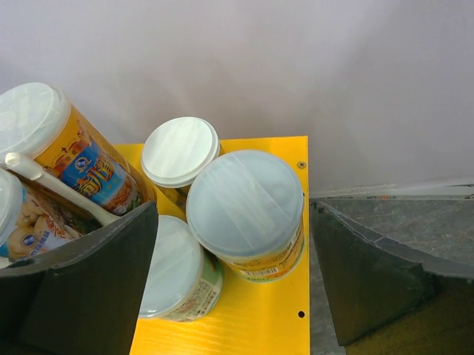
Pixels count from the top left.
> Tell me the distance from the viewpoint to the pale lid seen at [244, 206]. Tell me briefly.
Looks like 18.0 centimetres.
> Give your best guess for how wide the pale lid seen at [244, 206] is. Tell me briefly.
It's about 7.4 centimetres across.
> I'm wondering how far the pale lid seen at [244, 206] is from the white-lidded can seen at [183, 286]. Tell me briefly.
Estimated: 6.3 centimetres.
